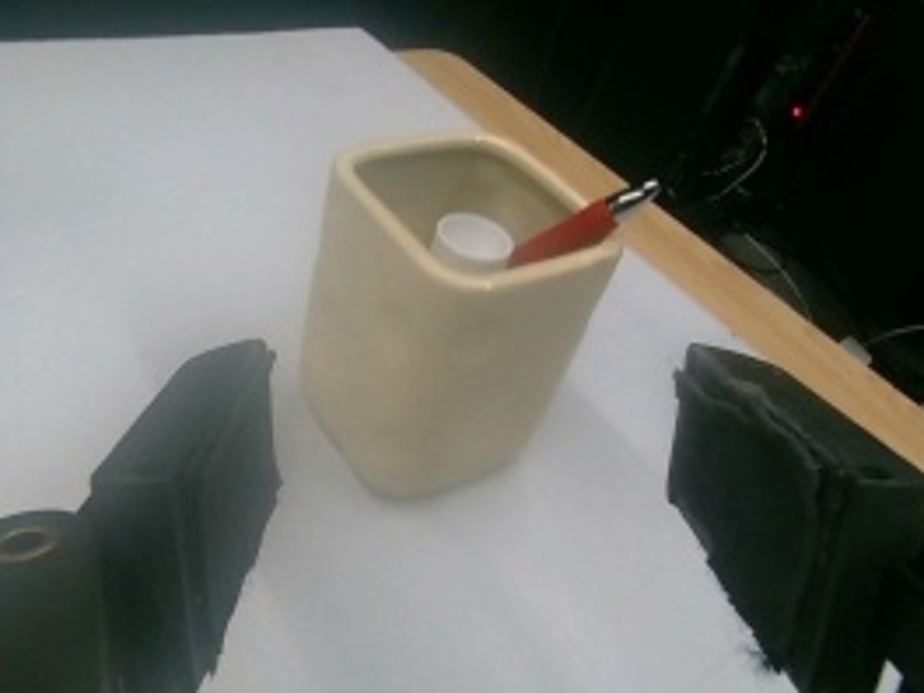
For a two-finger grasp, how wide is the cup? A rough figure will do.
I'd say 9 cm.
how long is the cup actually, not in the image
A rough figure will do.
13 cm end to end.
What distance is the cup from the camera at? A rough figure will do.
That's 22 cm.
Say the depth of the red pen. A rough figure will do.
It's about 25 cm away.
